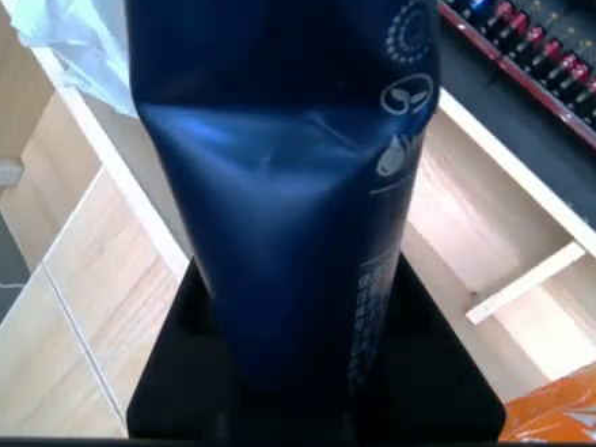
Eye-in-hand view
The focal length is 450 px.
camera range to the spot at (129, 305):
296 mm
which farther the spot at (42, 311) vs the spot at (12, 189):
the spot at (12, 189)
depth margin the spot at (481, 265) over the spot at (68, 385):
342 mm
